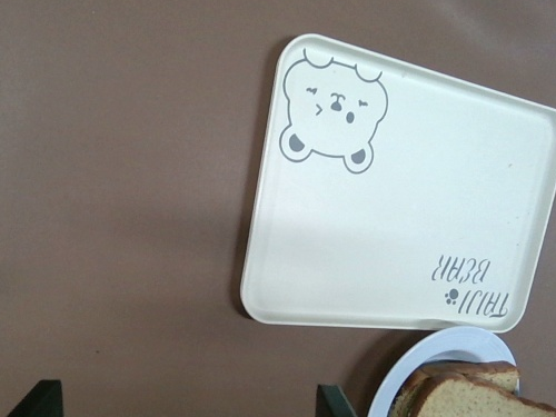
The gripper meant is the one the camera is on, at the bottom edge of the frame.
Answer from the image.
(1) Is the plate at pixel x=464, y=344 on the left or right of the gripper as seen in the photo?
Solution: Right.
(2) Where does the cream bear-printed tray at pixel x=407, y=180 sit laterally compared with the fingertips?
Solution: 8.2 inches right.
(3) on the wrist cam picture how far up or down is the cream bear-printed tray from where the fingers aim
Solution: 4.0 inches up.
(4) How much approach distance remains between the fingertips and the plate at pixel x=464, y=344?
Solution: 11.9 inches.
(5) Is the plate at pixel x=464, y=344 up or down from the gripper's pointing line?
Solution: Down.
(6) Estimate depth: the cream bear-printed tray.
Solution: 17.5 inches.
